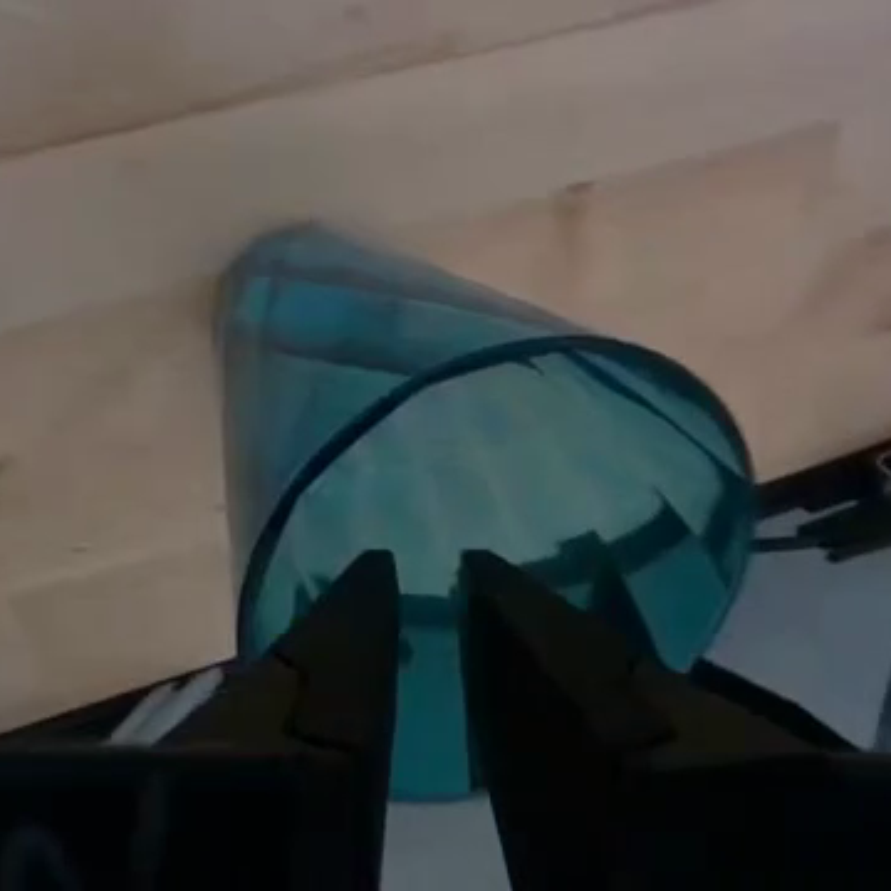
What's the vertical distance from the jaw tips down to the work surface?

The tips are 17.3 cm up.

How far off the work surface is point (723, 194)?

Its height is 0.0 cm.

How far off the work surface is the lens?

The camera is at 25.4 cm.

